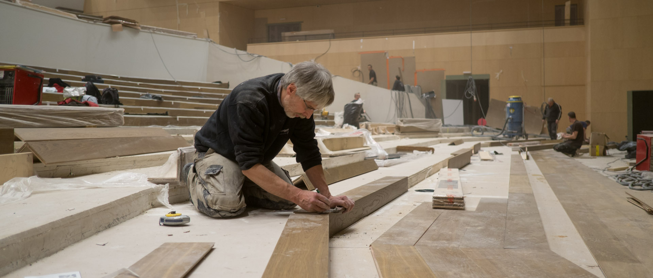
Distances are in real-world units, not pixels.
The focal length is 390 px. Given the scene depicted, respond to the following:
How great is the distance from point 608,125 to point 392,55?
6426 millimetres

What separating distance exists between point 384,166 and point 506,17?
12069mm

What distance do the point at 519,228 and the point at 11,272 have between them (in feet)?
5.77

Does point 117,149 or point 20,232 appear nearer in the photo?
point 20,232

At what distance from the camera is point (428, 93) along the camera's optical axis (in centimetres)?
1266

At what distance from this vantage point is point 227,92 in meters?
9.27

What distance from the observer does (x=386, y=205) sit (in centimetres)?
226

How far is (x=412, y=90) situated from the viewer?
1236cm

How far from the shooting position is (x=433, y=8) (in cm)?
1420

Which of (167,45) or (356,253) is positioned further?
(167,45)

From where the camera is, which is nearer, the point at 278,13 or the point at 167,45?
the point at 167,45

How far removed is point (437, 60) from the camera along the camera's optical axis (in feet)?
42.1

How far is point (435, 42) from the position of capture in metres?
12.9

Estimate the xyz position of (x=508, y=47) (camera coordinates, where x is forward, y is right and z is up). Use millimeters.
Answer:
(12281, 5662, 2839)

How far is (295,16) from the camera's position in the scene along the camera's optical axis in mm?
15445

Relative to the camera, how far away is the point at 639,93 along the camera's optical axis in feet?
33.1

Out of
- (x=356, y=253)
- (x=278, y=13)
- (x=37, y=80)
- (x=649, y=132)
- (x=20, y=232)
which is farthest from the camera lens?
(x=278, y=13)

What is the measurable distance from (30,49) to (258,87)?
7.72 metres

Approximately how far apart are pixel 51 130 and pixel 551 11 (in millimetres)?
14788

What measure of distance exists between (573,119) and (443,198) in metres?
6.32

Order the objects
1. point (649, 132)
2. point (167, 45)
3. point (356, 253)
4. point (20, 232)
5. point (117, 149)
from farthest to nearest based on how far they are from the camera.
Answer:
point (167, 45), point (649, 132), point (117, 149), point (356, 253), point (20, 232)

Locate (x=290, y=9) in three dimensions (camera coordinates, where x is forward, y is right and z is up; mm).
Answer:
(15484, -1409, 5102)

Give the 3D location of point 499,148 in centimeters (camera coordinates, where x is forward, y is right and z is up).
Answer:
(745, 326, -18)
